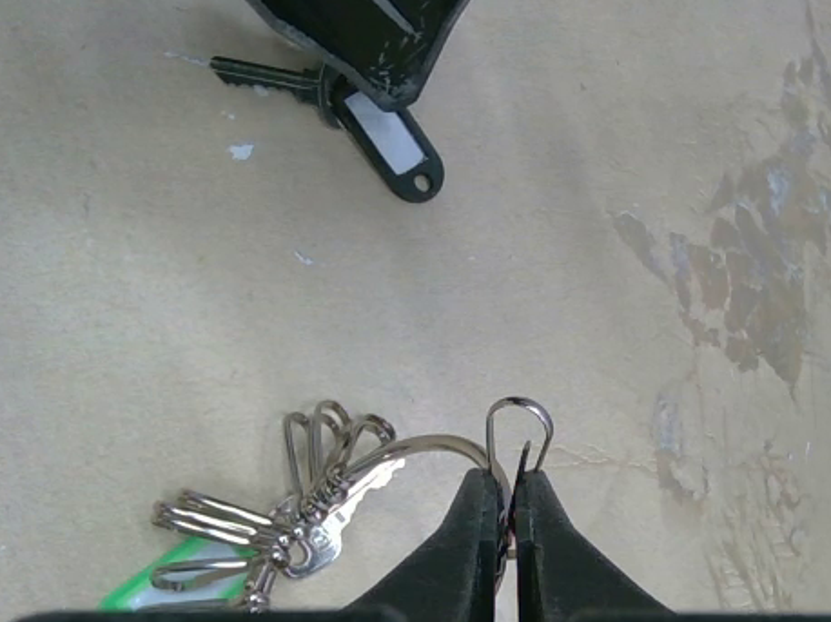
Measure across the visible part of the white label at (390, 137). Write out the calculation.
True size ≈ 3.0 cm
Edge pixels: (358, 92), (412, 167)
Size in the image = √((412 - 358)² + (167 - 92)²) = 92 px
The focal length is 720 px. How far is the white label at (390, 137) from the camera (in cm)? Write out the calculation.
Depth = focal length × true size / size in the image = 720 × 3.0 / 92 = 23.5 cm
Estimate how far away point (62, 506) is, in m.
0.191
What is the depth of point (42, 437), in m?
0.190
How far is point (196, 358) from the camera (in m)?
0.209
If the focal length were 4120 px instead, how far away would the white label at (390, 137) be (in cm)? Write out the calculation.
Depth = focal length × true size / size in the image = 4120 × 3.0 / 92 = 134.3 cm
